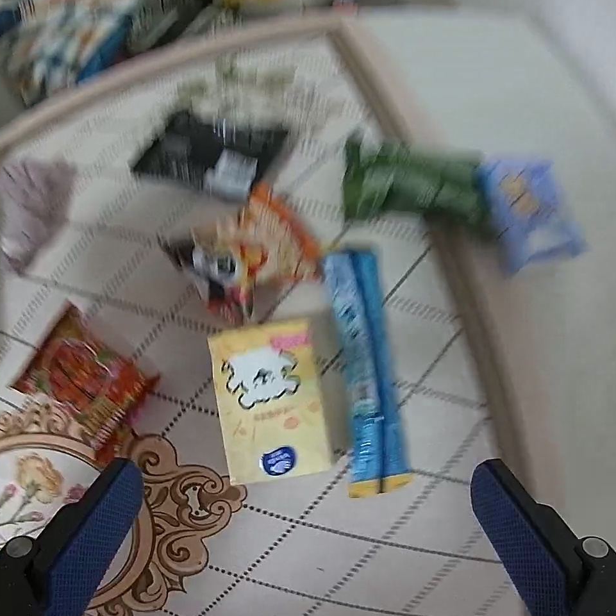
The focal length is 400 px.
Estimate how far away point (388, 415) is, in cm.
25.4
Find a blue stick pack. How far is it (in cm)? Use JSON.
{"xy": [367, 363], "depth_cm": 25.6}
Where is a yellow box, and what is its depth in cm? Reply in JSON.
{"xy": [274, 401], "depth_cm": 22.6}
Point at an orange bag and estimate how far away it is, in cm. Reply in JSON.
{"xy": [255, 250], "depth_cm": 25.1}
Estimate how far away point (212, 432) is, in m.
0.27
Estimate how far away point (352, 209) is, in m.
0.26
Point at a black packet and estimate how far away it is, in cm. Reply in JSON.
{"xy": [210, 154], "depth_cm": 27.8}
